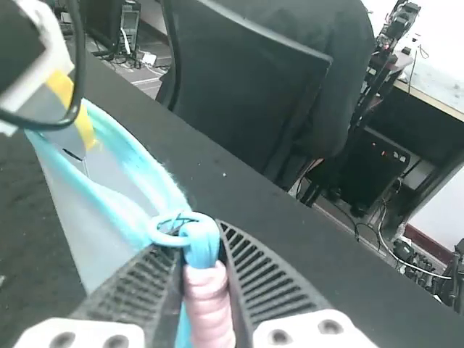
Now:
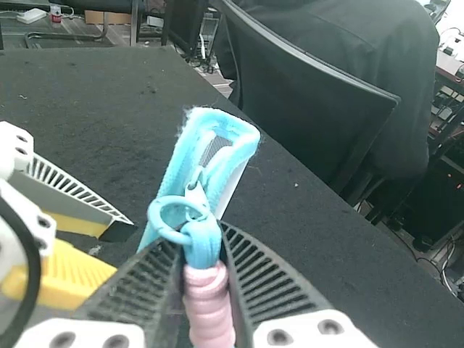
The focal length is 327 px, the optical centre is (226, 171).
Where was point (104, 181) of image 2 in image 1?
[7, 200]
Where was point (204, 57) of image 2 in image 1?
[129, 52]
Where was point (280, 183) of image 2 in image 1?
[207, 175]
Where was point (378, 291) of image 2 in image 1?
[310, 265]
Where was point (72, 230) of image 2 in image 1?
out of view
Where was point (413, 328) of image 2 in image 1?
[345, 296]
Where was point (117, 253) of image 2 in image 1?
[29, 278]
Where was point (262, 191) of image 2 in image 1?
[190, 186]
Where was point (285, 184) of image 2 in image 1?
[212, 175]
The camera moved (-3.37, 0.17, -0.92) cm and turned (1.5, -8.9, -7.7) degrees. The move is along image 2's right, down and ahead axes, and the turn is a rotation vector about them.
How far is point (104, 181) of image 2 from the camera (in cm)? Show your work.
Match in image 1: (7, 200)
Lens distortion: small
Corrected for the turn = (7, 200) rotated by (-1.5, 8.9, 7.7) degrees = (72, 182)
Parallax in x = 72 - 104 = -32 px
Pixels from centre = 72 - 226 = -154 px
Depth = (focal length · move right - pixels from centre · move ahead) / parallax = (327 · (-3.37) - (-154) · (-0.92)) / (-32) = (-1101.99 - 141.68) / (-32) = -1243.67 / (-32) = 38.9 cm
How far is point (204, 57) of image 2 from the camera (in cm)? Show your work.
Match in image 1: (129, 52)
Lens distortion: small
Corrected for the turn = (129, 52) rotated by (-1.5, 8.9, 7.7) degrees = (198, 57)
Parallax in x = 198 - 204 = -6 px, too small to triangulate
Depth by eye ≈ 223.9 cm
